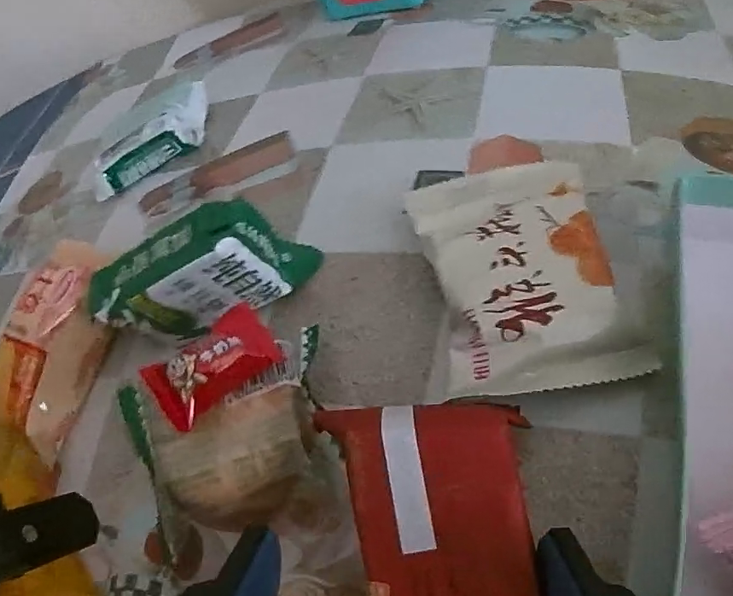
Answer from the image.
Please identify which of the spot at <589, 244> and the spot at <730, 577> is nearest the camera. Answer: spot at <730, 577>
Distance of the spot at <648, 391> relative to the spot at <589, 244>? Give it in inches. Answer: 1.9
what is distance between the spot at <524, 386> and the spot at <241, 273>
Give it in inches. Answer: 3.9
